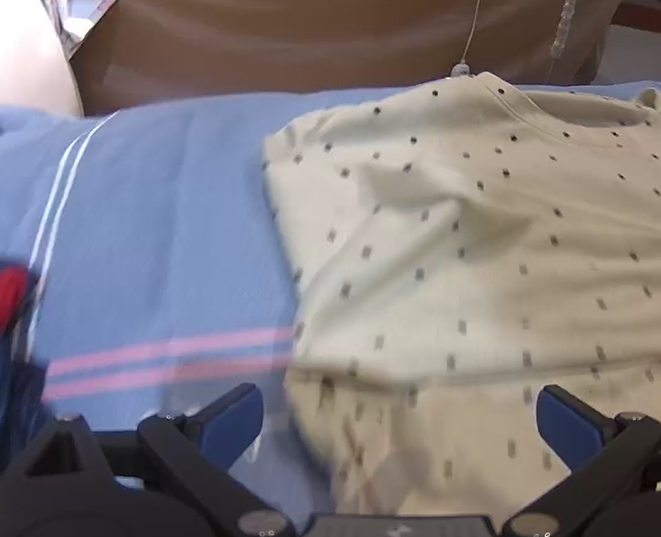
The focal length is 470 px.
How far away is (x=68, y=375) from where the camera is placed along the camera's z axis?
8.70 inches

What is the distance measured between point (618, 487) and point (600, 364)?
171mm

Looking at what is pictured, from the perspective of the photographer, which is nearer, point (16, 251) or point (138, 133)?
point (16, 251)

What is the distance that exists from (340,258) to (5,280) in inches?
7.78

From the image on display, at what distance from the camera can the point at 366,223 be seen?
0.25 metres

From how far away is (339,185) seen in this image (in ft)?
0.84

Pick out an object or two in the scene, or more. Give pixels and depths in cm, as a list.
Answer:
- blue striped sheet (144, 227): 26.9 cm

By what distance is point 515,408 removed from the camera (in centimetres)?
19.8

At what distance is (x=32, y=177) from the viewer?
301 mm

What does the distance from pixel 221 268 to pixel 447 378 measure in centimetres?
13.2

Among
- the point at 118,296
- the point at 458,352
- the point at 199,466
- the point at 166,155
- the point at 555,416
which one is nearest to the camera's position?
the point at 199,466

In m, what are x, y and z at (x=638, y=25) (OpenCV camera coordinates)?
(1.557, -1.312, 1.784)

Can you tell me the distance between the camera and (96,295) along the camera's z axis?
0.808 feet

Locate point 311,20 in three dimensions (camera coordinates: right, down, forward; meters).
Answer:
(-0.055, -0.519, 0.879)

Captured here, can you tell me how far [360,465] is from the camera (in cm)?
18.7

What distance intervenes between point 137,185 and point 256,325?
0.448 feet

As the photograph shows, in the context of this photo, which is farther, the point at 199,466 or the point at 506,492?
the point at 506,492

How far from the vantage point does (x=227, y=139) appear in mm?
307
